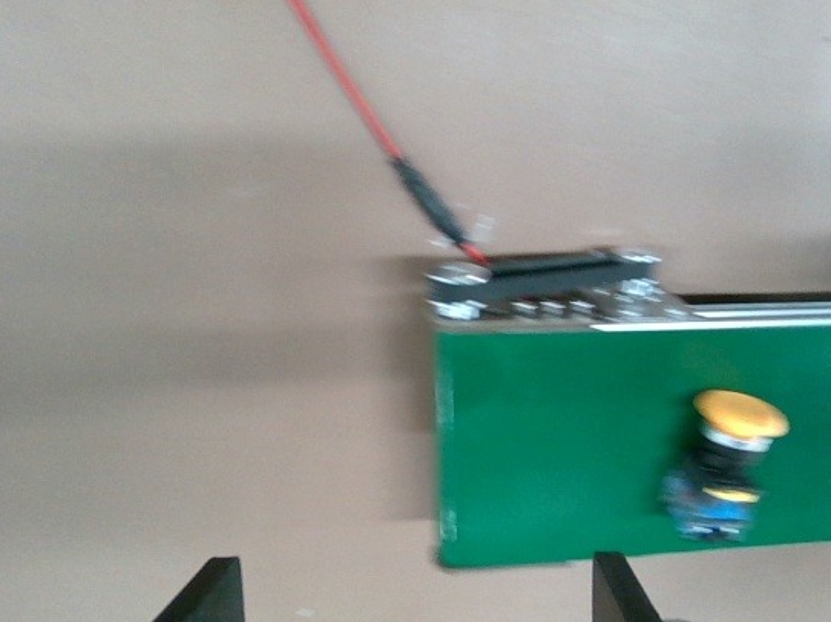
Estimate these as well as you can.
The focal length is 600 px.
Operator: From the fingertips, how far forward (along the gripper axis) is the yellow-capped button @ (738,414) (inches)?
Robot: 5.6
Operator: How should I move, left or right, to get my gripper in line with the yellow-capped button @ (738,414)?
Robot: right
